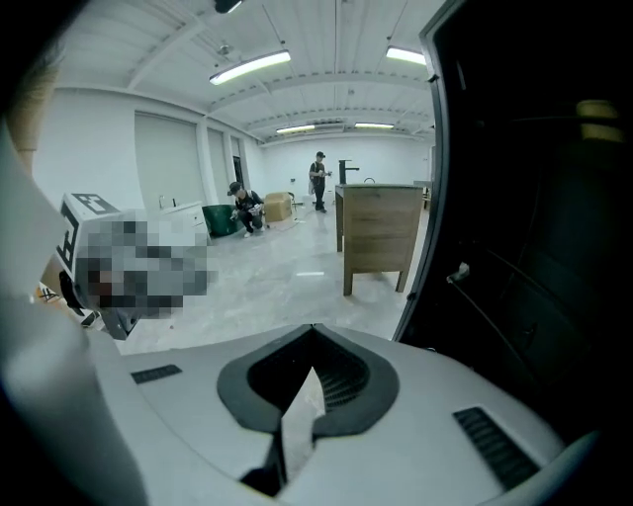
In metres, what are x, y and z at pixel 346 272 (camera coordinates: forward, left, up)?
(0.963, -0.179, -0.138)

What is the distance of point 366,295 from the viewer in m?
1.045

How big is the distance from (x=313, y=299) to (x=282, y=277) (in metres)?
0.406

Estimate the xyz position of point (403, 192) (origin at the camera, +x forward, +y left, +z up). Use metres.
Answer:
(0.736, -0.467, 0.331)

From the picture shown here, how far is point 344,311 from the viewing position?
3.034 ft

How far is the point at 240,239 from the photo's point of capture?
7.326ft

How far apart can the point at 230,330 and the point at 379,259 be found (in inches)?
41.26

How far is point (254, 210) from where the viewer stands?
7.531ft

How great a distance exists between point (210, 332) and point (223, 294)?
0.388m

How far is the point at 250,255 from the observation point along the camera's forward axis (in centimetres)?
172.1

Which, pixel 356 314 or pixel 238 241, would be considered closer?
pixel 356 314

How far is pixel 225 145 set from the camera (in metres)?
2.962

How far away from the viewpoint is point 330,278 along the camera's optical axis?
49.76 inches

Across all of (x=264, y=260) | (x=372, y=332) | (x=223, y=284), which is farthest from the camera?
(x=264, y=260)

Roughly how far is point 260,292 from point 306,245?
949 mm

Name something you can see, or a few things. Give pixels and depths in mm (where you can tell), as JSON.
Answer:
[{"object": "lone wooden counter", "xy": [377, 232], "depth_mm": 845}, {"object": "tap", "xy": [343, 171]}, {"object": "green bin", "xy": [219, 219], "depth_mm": 2328}, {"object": "cardboard box", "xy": [279, 207], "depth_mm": 3092}]

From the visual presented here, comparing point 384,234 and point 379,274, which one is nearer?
point 384,234

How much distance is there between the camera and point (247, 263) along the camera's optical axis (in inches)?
60.61
